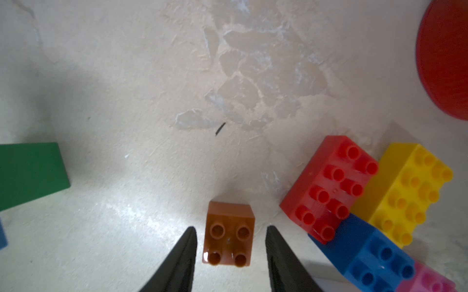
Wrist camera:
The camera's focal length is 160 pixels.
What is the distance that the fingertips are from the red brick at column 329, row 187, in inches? Around 2.8 in, I'd say.
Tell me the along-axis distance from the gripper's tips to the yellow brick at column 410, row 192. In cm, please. 2.6 cm or so.
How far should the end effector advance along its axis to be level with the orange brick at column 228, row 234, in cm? Something like 0.6 cm.
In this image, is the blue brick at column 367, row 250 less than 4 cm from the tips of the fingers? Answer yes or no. No.
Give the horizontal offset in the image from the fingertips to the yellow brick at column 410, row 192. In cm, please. Should be 12.3 cm to the right.
